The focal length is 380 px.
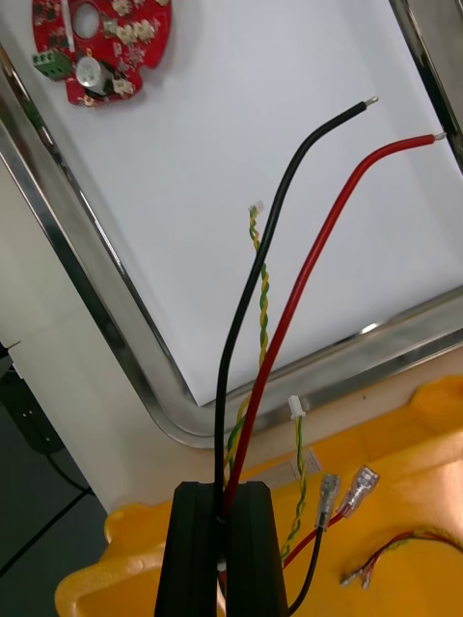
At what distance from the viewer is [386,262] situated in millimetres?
235

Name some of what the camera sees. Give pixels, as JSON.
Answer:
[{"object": "black cable", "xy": [280, 203]}, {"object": "red cable", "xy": [324, 231]}]

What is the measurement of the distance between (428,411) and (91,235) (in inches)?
9.34

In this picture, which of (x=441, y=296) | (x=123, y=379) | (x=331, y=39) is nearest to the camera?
(x=331, y=39)

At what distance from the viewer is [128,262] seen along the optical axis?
25.2 cm

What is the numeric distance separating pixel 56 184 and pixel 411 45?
0.220 m

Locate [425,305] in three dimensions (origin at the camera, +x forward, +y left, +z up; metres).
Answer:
(0.236, -0.126, 0.002)

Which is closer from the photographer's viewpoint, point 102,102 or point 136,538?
point 102,102

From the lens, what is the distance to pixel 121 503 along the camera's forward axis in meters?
0.295

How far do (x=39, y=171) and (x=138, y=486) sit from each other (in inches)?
9.12

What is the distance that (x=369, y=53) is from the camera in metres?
0.214

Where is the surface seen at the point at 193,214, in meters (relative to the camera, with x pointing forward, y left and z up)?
(0.241, 0.019, 0.059)

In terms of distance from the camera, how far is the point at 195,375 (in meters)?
0.261

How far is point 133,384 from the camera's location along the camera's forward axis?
0.235 m

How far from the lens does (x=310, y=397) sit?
0.227m

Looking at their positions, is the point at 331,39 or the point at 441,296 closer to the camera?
the point at 331,39

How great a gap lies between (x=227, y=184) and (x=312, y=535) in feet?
0.814

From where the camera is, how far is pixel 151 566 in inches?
8.78
